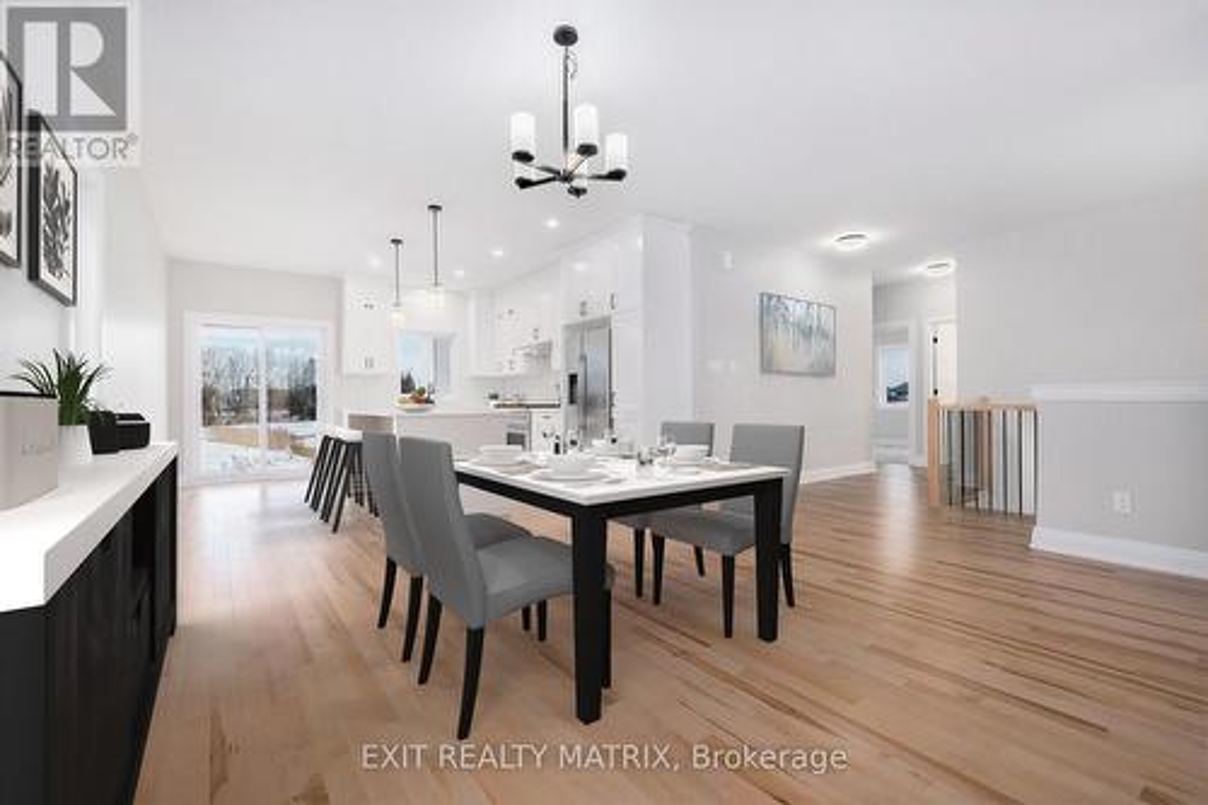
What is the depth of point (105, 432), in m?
1.900
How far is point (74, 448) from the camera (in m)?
1.619
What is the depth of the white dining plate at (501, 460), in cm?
230.7
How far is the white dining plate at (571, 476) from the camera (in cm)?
198.3
